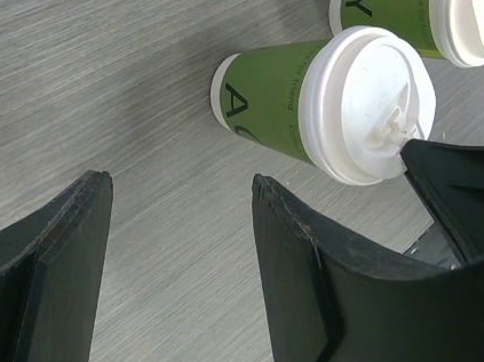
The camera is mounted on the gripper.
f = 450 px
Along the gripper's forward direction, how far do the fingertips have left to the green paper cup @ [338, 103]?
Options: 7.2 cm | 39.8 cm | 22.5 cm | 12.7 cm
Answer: 7.2 cm
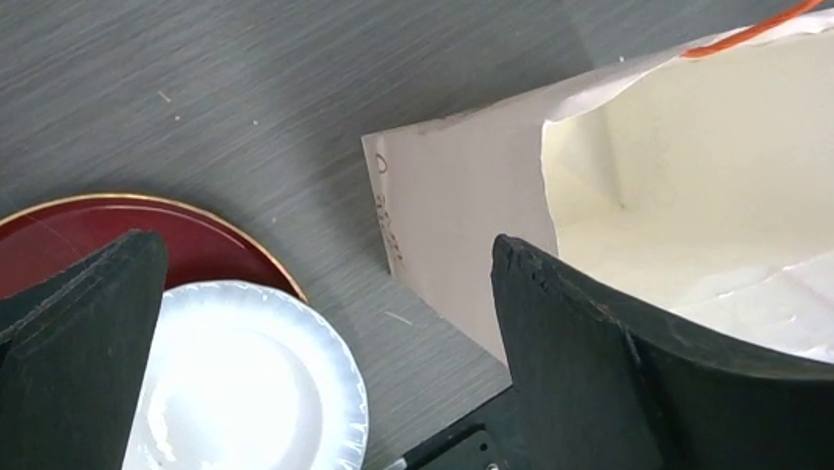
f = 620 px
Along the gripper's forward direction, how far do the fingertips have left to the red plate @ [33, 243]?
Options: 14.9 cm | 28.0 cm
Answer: 14.9 cm
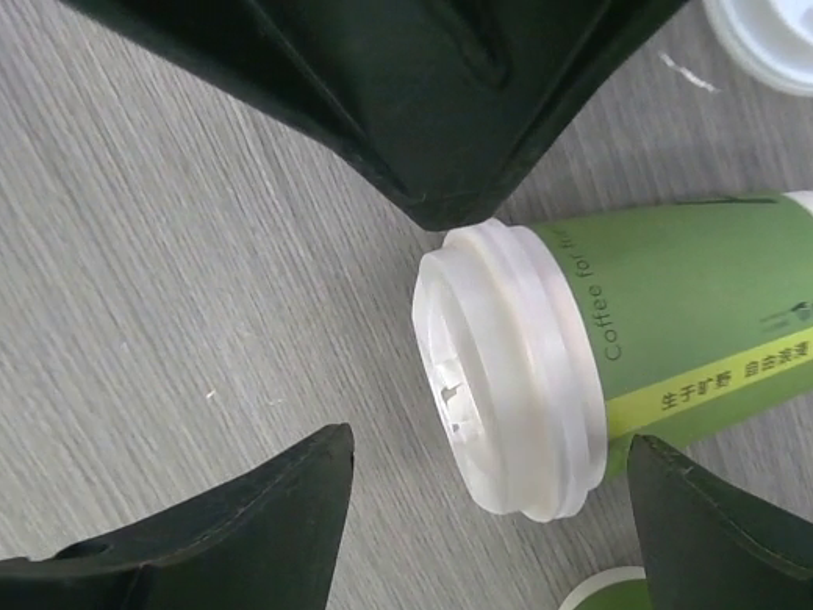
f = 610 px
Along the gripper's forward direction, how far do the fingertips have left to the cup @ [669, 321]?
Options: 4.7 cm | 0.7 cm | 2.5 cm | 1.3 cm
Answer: 2.5 cm
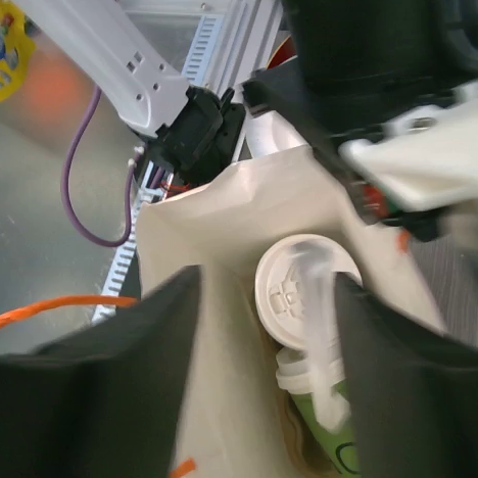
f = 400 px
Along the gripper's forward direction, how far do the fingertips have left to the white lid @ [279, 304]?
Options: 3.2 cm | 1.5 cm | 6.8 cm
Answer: 6.8 cm
